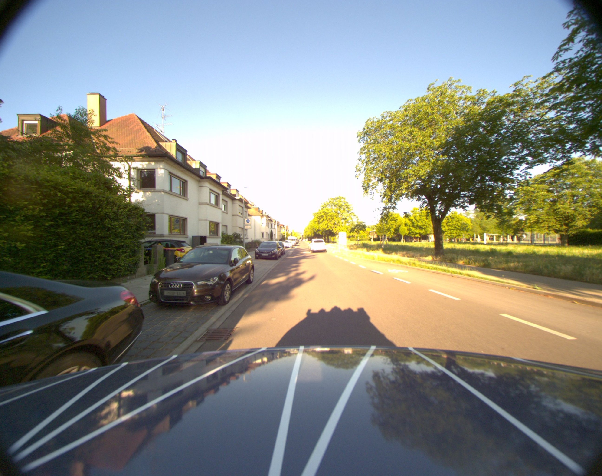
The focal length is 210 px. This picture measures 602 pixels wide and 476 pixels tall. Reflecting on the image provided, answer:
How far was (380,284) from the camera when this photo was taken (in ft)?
24.9

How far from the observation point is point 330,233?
6258cm

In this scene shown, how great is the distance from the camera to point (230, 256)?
20.0 ft

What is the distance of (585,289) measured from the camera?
589cm

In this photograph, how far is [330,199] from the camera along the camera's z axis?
52.6 metres

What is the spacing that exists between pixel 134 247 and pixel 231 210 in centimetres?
2058

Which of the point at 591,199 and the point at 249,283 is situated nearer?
the point at 249,283

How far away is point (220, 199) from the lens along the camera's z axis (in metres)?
22.1

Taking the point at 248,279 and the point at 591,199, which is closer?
the point at 248,279

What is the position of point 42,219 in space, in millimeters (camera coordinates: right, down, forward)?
(-5958, -477, 4846)

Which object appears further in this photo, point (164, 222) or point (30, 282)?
point (164, 222)

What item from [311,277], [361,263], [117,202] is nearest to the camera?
[117,202]

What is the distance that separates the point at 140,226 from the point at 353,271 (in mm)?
9393

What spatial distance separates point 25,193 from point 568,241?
174 feet

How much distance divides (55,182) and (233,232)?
2272cm

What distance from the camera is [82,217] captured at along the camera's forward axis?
5.73 m

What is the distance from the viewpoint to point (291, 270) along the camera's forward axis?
37.7 ft

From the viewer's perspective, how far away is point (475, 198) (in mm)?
11552

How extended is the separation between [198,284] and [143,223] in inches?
211

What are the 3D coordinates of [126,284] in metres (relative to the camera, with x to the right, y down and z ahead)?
(-6.14, 1.55, 7.40)

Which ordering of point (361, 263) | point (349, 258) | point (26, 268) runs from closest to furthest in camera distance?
point (26, 268) → point (361, 263) → point (349, 258)

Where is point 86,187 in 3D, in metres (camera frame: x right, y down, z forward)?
(-7.09, -1.73, 6.97)

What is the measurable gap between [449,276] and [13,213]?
12.5m
